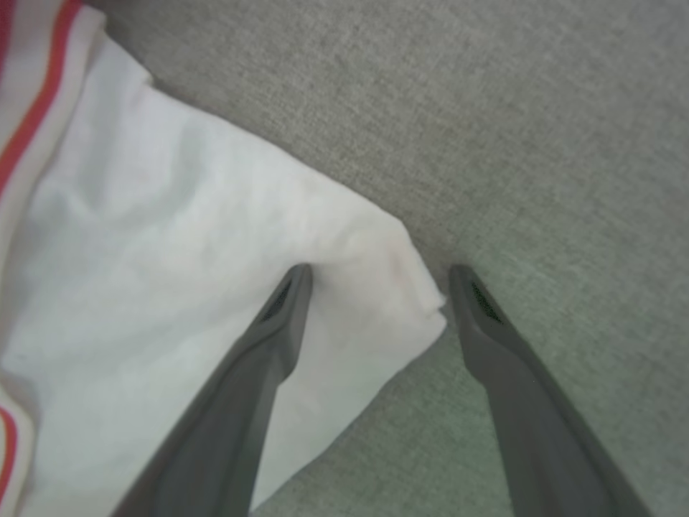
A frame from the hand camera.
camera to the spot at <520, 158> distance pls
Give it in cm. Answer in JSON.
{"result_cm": 9.1}
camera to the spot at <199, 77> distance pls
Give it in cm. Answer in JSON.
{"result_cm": 9.4}
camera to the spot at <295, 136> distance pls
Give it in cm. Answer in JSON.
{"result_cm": 9.4}
